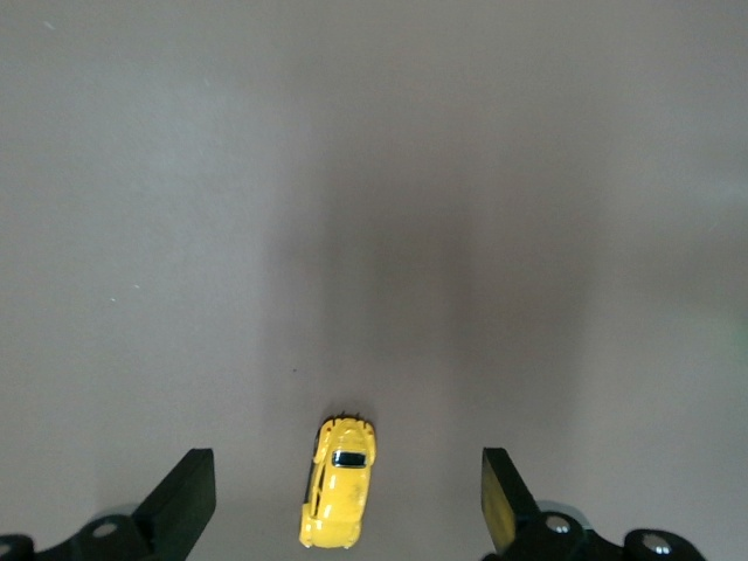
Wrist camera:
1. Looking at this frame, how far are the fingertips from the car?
Around 17.7 centimetres
